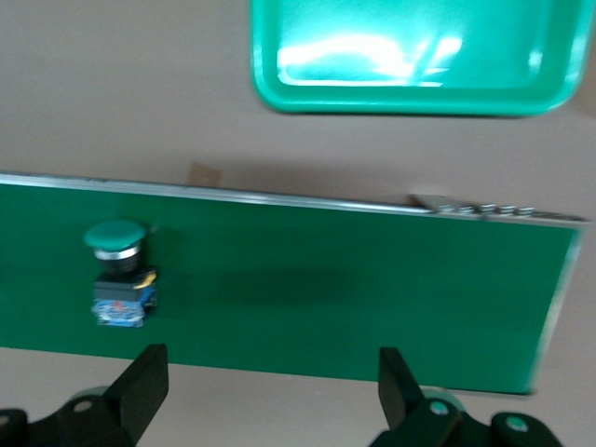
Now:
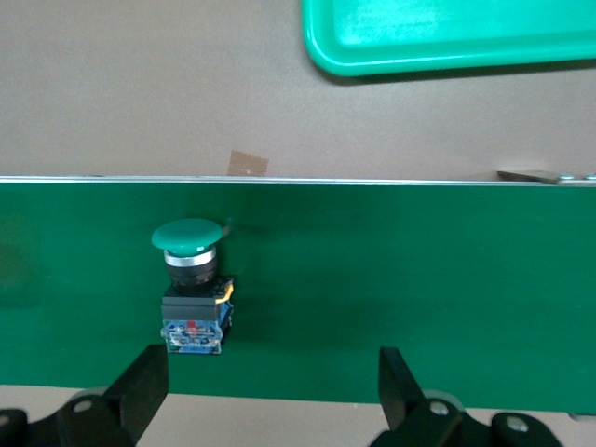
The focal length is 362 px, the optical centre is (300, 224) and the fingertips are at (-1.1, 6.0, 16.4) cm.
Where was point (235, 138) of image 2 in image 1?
[193, 152]
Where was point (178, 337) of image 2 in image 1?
[106, 313]
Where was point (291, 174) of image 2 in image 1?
[237, 185]
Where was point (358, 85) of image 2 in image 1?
[298, 116]
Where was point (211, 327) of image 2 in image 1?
[134, 306]
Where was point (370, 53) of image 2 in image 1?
[309, 93]
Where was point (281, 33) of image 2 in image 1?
[235, 68]
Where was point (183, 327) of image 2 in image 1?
[111, 305]
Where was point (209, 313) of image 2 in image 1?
[132, 295]
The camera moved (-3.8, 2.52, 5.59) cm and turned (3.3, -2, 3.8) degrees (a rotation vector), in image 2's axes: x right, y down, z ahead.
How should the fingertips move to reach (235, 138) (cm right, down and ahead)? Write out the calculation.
In image 1: (193, 152)
Lens distortion: small
Without the rotation = (193, 152) rotated by (-3.3, 2, -3.8) degrees = (204, 181)
Disparity in y = 181 - 138 = 43 px
Pixels from centre = 181 - 224 = -43 px
Depth = (focal length × move down - pixels from centre × move ahead) / disparity = (362 × 2.52 - (-43) × 5.59) / 43 = (912.24 - (-240.37)) / 43 = 1152.61 / 43 = 26.8 cm
Right of the camera = (x - centre x) × depth / focal length = (235 - 300) × 26.8 / 362 = -4.8 cm
Down from the camera = (y - centre y) × depth / focal length = (138 - 224) × 26.8 / 362 = -6.4 cm
Offset = (right, down, depth) - fingertips = (-4.8, -6.4, 26.8) - (-1.1, 6.0, 16.4) = (-3.7, -12.4, 10.4) cm
Is that point where the fingertips would close? no
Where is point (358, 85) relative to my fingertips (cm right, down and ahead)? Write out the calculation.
In image 1: (298, 116)
Lens distortion: small
Without the rotation = (298, 116) rotated by (-3.3, 2, -3.8) degrees = (304, 138)
Disparity in x = 304 - 358 = -54 px
Pixels from centre = 304 - 300 = 4 px
Depth = (focal length × move right - pixels from centre × move ahead) / disparity = (362 × (-3.8) - 4 × 5.59) / (-54) = (-1375.6 - 22.36) / (-54) = -1397.96 / (-54) = 25.9 cm
Right of the camera ≈ 4.2 cm
Down from the camera ≈ -10.1 cm
Offset = (right, down, depth) - fingertips = (4.2, -10.1, 25.9) - (-1.1, 6.0, 16.4) = (5.3, -16.1, 9.5) cm
Is that point where the fingertips would close? no
